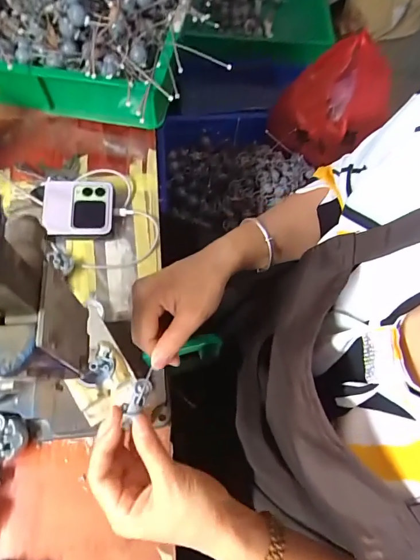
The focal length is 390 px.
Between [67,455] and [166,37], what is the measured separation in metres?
0.59

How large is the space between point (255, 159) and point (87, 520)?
35.20 inches

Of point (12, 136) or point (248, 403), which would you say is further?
point (12, 136)

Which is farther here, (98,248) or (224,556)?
(98,248)

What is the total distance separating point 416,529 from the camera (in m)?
0.23

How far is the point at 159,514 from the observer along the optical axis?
29.0 cm

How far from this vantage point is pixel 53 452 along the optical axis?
1.313 ft

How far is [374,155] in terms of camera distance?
0.34 m

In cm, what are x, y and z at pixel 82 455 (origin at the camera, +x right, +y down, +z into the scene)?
(-13.1, 18.1, 40.1)

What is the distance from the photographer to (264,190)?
3.059ft

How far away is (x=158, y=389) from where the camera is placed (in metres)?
0.40

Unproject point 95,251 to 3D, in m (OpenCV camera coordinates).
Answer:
(-0.148, -0.037, 0.502)

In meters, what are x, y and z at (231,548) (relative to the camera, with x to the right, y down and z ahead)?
(0.017, 0.207, 0.299)

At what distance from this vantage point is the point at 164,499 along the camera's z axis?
0.29 meters

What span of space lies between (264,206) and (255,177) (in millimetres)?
92

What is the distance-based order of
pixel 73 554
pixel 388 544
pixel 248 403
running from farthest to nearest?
pixel 248 403, pixel 73 554, pixel 388 544

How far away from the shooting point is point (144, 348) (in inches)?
13.41

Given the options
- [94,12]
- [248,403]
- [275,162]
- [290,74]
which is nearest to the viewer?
[248,403]

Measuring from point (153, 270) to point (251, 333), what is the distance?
19.4 cm

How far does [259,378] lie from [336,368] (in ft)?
0.66

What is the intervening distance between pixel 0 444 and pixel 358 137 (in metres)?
1.02

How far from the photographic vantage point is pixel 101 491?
0.957 ft

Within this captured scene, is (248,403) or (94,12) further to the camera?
(94,12)
